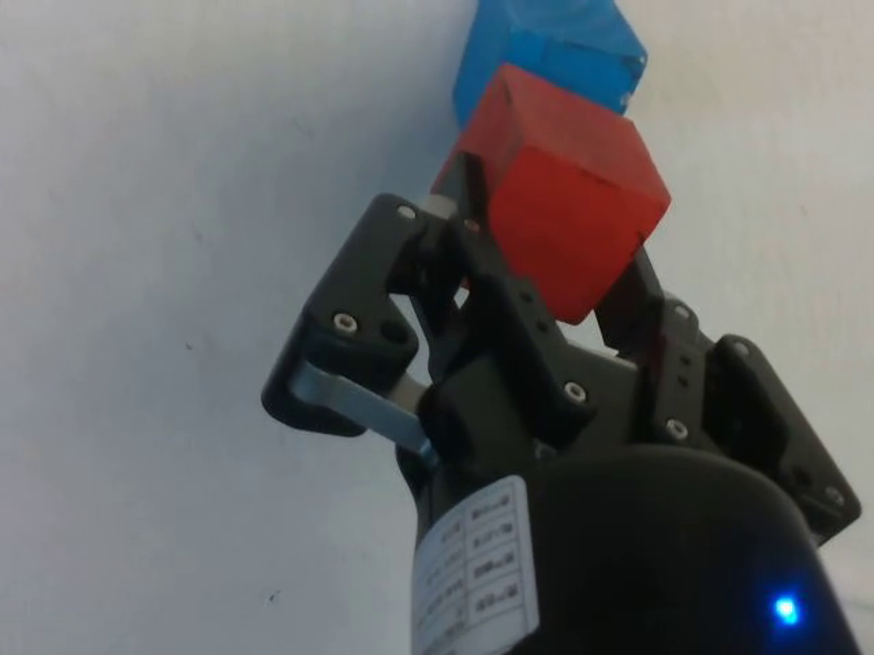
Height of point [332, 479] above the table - 0mm
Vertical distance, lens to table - 306mm
